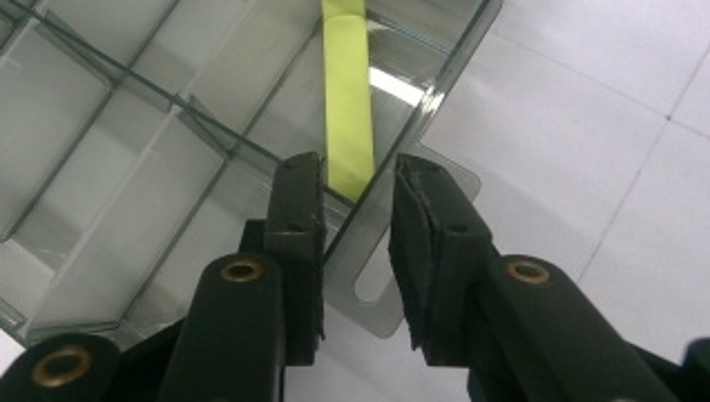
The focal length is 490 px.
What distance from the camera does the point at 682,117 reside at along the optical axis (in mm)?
145

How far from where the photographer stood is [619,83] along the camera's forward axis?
14.8 cm

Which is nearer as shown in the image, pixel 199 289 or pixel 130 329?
pixel 199 289

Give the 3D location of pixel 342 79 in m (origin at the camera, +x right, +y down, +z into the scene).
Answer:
(-0.004, -0.035, 0.140)

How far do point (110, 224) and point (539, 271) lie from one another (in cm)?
9.2

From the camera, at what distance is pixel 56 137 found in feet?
0.476

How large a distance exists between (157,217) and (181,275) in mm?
23

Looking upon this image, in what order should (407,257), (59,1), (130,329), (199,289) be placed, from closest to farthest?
(199,289)
(407,257)
(59,1)
(130,329)

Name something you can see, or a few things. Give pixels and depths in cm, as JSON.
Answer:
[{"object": "yellow-green strip", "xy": [347, 94], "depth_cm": 13.9}]

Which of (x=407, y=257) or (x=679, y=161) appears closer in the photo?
(x=407, y=257)

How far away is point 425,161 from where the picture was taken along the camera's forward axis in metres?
0.096

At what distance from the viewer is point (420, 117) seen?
9.3cm

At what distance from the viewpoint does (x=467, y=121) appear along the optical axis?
0.488ft

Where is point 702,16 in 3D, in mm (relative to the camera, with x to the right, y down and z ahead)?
(103, -55, 150)

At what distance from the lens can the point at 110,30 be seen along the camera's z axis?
0.141m

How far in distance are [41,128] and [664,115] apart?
0.600 ft

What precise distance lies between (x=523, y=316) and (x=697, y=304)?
101mm

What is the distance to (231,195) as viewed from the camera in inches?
5.78
